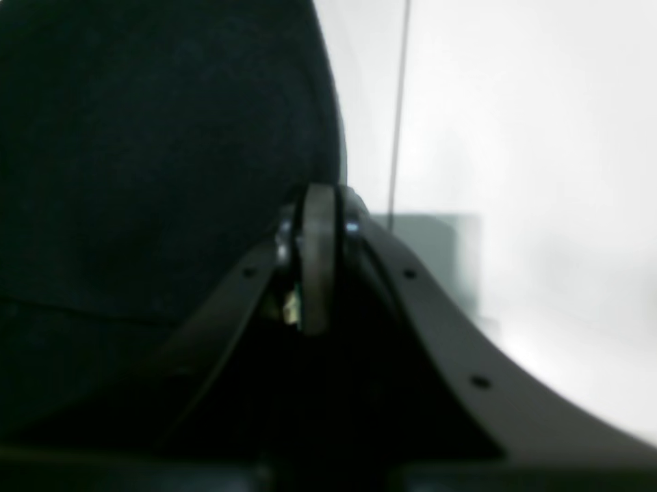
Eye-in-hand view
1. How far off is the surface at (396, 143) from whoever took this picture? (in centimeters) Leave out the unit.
16.1
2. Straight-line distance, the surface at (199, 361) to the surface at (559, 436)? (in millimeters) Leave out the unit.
53
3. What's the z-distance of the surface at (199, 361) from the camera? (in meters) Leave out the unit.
0.062
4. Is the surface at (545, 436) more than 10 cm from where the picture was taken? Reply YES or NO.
NO
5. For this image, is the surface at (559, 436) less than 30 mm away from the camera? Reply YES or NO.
NO
